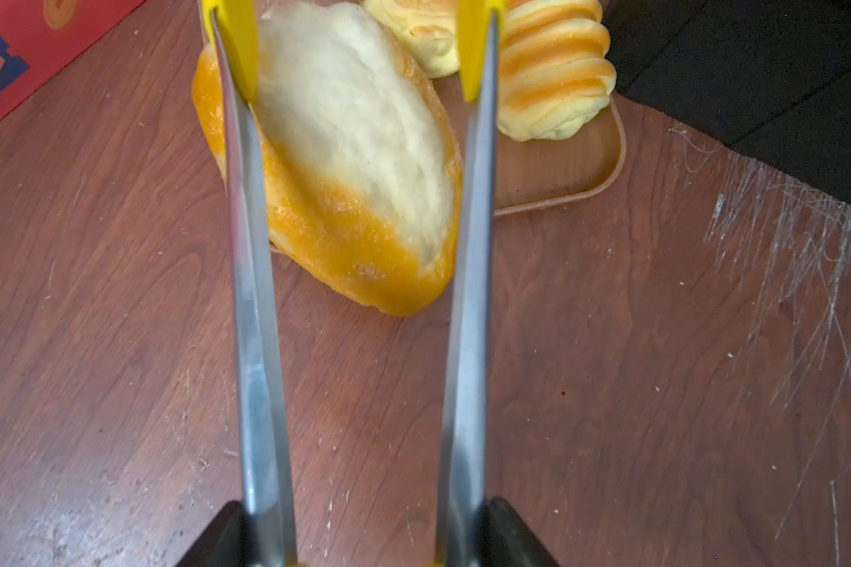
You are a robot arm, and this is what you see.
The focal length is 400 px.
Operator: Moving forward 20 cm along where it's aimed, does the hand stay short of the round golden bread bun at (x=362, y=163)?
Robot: Nope
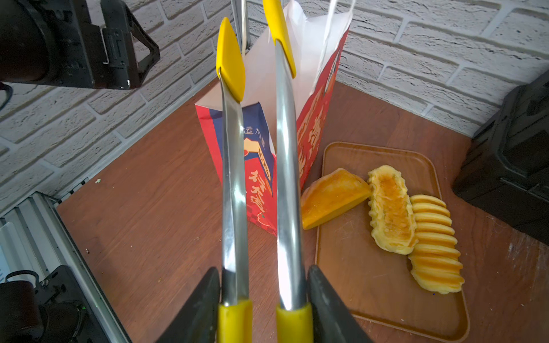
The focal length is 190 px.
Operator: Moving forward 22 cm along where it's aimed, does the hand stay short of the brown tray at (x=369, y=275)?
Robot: Nope
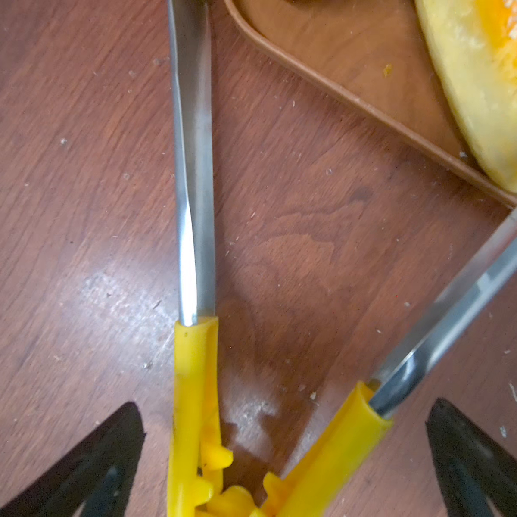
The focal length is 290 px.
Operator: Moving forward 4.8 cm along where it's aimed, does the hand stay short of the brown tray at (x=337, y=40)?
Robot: Yep
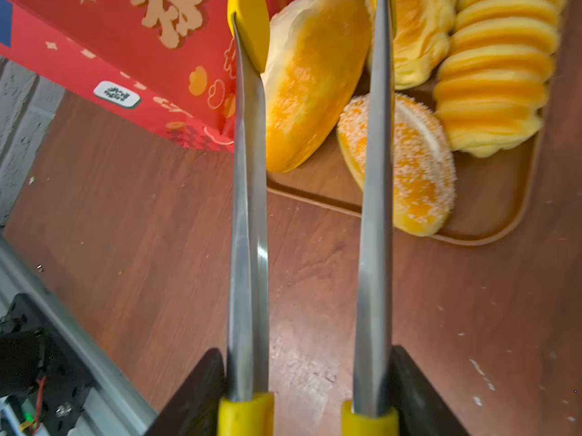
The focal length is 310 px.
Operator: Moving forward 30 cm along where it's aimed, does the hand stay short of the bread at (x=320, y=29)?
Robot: Nope
